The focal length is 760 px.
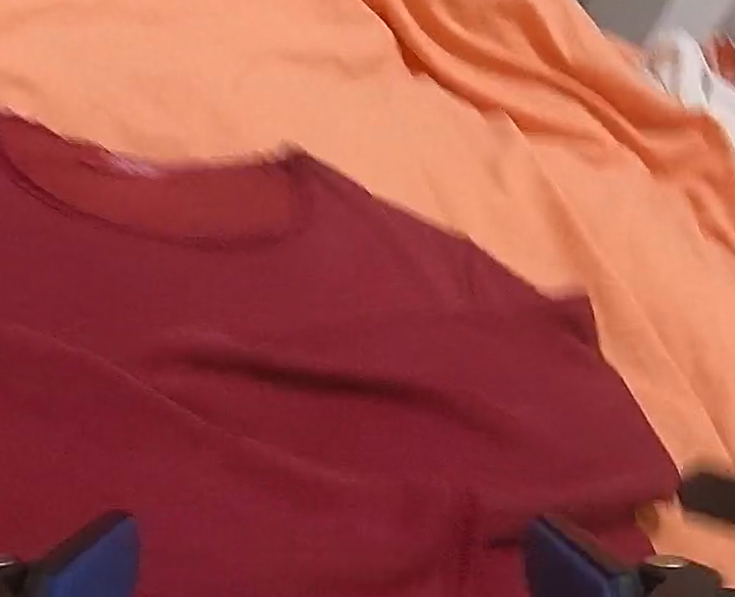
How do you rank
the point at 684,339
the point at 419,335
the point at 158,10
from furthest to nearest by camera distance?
1. the point at 158,10
2. the point at 684,339
3. the point at 419,335

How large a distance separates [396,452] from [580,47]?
2.162 feet

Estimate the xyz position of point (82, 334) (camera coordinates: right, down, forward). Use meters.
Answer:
(-0.099, 0.012, 0.254)

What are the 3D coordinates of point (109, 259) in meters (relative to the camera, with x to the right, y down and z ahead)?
(-0.103, -0.016, 0.296)

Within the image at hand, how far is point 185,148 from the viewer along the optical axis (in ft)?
1.330

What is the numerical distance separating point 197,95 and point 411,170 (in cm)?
14.8

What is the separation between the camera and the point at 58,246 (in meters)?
0.287

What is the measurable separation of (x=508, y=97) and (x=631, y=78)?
0.171m

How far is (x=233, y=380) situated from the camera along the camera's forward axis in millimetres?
268

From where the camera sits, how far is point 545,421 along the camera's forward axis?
322 millimetres

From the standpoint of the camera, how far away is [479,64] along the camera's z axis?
0.769 m

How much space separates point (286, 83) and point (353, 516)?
37.2 cm

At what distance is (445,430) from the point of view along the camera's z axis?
0.956ft

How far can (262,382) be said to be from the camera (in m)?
0.274

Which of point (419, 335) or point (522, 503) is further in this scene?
point (419, 335)

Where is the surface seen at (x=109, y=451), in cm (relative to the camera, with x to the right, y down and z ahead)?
(-7.7, 4.5, 21.7)

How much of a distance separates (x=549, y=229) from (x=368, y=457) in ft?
1.027

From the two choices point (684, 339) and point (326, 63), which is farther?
point (326, 63)

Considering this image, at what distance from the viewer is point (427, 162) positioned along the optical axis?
0.533 meters

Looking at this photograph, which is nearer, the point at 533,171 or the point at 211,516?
the point at 211,516

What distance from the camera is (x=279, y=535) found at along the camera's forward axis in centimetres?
21.9

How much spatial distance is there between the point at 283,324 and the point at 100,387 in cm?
9.2

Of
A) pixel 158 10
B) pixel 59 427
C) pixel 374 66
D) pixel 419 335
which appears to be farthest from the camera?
pixel 374 66
